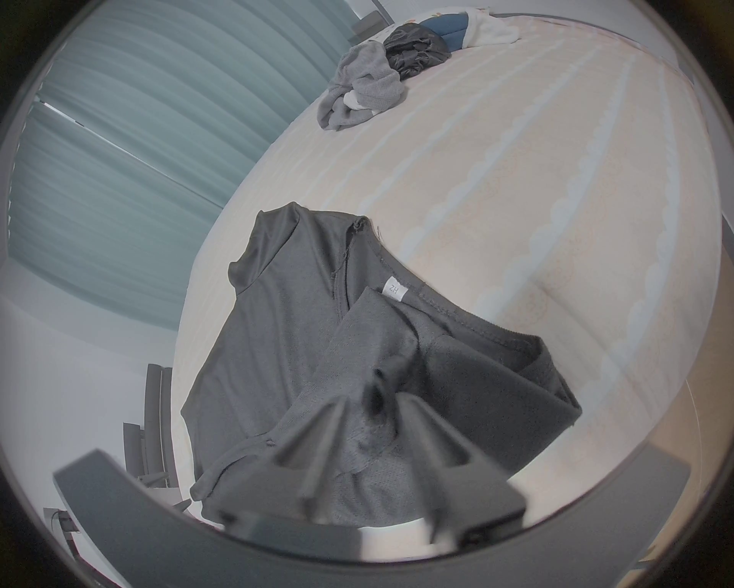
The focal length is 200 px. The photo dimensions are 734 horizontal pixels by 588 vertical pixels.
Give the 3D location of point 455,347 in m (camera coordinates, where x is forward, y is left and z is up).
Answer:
(0.103, -0.050, -0.029)

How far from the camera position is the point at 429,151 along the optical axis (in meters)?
0.178

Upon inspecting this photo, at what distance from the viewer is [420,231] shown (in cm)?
15.3

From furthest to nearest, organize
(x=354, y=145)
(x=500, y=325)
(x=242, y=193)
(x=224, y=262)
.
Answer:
(x=242, y=193) > (x=224, y=262) > (x=354, y=145) > (x=500, y=325)

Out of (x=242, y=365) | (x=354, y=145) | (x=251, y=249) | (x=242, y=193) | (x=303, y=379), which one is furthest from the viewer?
(x=242, y=193)

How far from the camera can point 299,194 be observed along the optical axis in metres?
0.312

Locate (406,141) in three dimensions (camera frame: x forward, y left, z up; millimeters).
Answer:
(204, -49, 187)

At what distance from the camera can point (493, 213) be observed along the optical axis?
0.402ft

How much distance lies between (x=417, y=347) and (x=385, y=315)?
0.078 ft

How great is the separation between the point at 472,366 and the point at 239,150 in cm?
168.1

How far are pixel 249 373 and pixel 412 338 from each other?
0.727 ft

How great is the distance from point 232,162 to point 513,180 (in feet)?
5.409

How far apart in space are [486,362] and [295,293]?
19.2cm

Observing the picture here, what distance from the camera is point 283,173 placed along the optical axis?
43.1 centimetres

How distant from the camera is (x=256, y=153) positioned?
43.58 inches

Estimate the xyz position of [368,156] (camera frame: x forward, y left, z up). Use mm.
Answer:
(235, -4, 185)

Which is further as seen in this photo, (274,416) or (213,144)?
(213,144)

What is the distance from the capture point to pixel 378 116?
272 mm

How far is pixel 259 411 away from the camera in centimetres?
18.7

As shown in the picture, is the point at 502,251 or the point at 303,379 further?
the point at 303,379

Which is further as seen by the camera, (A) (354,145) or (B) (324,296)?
(A) (354,145)

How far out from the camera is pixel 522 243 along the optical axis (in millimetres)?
106

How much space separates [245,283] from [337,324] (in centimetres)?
22.0
